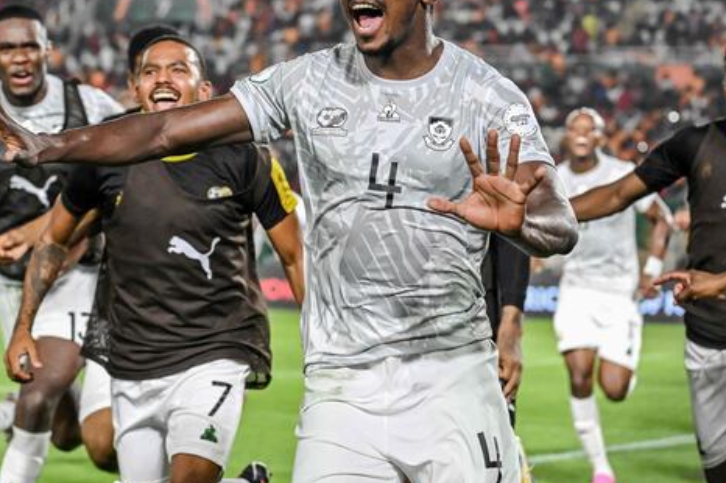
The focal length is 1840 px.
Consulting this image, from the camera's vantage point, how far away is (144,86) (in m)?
7.70

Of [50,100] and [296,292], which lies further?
[50,100]

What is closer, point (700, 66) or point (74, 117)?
point (74, 117)

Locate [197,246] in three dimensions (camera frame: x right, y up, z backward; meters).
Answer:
(-0.69, -0.02, -7.71)

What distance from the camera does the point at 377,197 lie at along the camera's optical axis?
5.46 meters

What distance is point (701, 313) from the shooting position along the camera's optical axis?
890cm

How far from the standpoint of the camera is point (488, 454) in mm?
5516

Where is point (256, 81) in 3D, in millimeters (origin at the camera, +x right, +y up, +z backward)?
(-325, 487, -5613)

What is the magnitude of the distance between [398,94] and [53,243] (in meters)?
2.88

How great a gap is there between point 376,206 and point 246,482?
11.0ft

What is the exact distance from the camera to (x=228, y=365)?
7.67 m

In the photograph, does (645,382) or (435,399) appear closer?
(435,399)

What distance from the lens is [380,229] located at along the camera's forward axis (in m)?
5.46

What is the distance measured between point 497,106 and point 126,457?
115 inches

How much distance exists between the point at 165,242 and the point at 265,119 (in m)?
2.23

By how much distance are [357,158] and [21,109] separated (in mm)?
4649

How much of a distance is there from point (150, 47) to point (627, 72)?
28.2 metres

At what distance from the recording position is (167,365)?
7614 millimetres

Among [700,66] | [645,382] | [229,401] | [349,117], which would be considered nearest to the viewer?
[349,117]

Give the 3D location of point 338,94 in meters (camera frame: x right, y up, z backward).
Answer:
(-0.07, 0.44, -5.54)

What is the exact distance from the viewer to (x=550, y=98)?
3517 cm

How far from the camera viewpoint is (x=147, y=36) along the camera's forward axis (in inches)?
333

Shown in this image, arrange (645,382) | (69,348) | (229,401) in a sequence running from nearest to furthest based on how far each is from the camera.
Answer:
1. (229,401)
2. (69,348)
3. (645,382)
